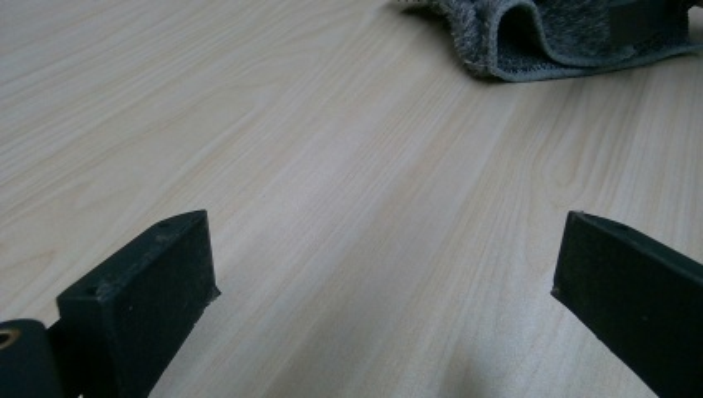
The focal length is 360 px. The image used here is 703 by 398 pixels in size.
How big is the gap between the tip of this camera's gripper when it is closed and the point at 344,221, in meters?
0.04

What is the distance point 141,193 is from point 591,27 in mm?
268

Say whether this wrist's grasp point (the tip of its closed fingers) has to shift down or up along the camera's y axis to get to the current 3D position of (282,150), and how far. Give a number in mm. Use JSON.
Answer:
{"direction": "up", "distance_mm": 32}

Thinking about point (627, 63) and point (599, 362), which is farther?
point (627, 63)

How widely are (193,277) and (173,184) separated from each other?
0.337 ft

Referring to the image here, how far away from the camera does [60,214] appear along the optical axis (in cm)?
15.7

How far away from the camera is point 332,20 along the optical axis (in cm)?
26.1

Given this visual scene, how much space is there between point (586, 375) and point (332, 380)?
84 millimetres

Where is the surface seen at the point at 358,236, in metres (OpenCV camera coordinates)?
(0.003, 0.015, 0.151)

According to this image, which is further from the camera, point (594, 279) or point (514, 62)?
point (514, 62)

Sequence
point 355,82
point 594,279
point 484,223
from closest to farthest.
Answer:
1. point 594,279
2. point 484,223
3. point 355,82

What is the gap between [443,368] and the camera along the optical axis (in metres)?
0.12

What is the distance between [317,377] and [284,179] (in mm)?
87

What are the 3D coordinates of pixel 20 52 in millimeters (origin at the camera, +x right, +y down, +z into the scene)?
(-218, -97, 236)

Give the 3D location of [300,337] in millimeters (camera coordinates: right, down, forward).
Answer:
(-18, 48, 126)

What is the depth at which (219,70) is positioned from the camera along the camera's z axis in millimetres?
223

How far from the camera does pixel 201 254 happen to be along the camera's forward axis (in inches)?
3.30

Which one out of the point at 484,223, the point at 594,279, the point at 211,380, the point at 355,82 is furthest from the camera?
the point at 355,82

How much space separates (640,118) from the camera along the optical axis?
19.7 centimetres

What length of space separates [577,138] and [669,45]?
0.373ft

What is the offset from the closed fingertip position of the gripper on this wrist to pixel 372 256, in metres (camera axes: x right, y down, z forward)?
(-0.001, 0.015, 0.032)

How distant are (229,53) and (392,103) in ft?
0.38

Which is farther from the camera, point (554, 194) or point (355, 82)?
point (355, 82)

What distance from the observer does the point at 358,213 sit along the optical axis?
158 mm

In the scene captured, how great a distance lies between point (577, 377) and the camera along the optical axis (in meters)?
0.12

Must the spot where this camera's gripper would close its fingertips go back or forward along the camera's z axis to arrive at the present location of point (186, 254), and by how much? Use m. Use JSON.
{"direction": "back", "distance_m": 0.036}

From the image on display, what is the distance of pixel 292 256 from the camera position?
145 millimetres
